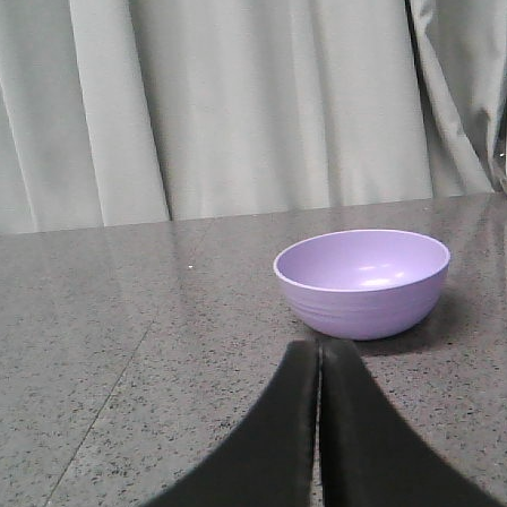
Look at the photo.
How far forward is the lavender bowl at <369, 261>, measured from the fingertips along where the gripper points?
around 34.8 centimeters
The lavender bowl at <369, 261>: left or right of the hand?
right
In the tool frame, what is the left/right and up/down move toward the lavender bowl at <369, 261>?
right by 4.4 centimeters, down by 12.3 centimeters
